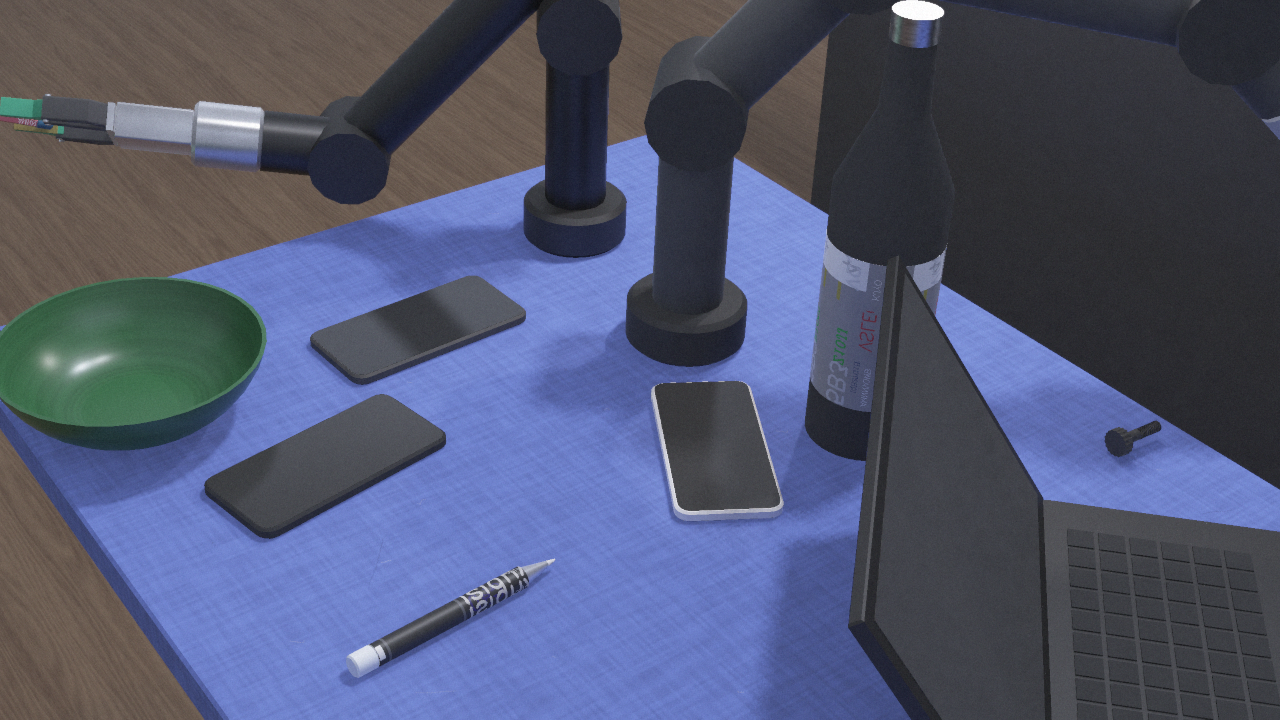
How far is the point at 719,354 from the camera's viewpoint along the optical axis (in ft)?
3.90

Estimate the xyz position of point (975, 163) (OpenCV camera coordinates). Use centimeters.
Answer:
(30.1, -17.6, 149.5)

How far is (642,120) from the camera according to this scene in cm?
307.7

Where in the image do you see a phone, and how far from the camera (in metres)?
[416,329], 1.204 metres

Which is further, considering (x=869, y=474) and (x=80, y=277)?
(x=80, y=277)

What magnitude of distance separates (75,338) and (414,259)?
0.886ft

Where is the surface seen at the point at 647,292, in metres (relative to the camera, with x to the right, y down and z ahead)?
(0.005, -0.049, 1.207)

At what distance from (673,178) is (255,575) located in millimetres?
382

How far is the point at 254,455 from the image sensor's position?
3.520 feet

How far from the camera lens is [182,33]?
10.912 feet

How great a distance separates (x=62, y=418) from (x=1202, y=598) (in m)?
0.73

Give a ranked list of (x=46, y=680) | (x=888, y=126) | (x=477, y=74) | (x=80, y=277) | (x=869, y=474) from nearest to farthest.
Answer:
1. (x=869, y=474)
2. (x=888, y=126)
3. (x=46, y=680)
4. (x=80, y=277)
5. (x=477, y=74)

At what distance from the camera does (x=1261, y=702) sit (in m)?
0.92

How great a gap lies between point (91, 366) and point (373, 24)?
2.36 meters

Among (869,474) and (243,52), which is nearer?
(869,474)

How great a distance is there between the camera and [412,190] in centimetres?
281.7

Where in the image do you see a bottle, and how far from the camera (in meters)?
[877,227], 1.011 meters

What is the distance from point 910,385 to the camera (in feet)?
2.97

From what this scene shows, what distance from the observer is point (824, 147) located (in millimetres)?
1657
